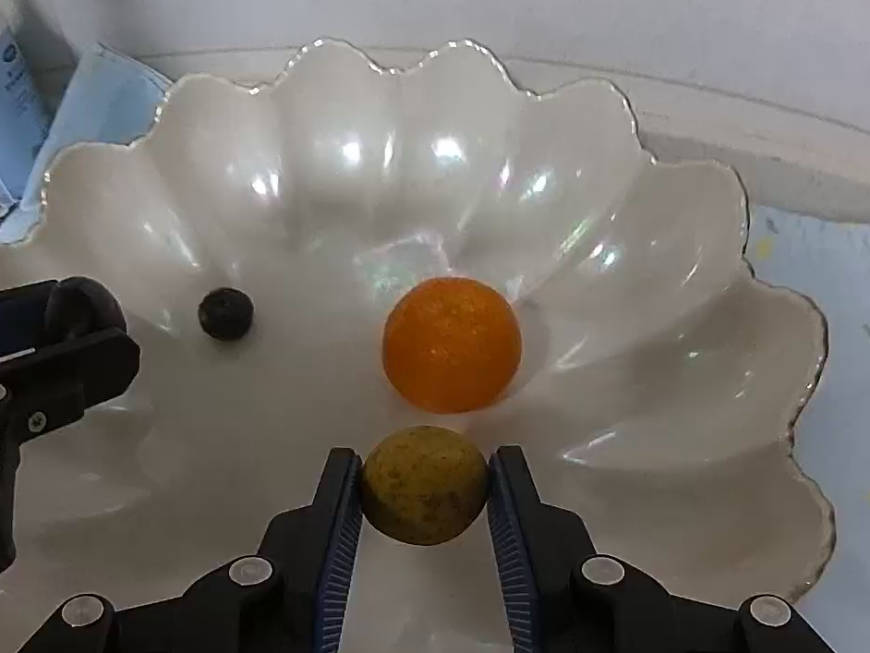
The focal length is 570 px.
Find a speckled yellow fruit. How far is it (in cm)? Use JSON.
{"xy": [424, 498], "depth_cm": 10.5}
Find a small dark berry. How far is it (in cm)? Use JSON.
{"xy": [226, 312], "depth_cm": 20.9}
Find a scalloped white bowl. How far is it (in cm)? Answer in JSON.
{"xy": [694, 265], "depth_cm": 17.4}
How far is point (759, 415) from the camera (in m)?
0.136
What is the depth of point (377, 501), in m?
0.108
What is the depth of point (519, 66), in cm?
24.1
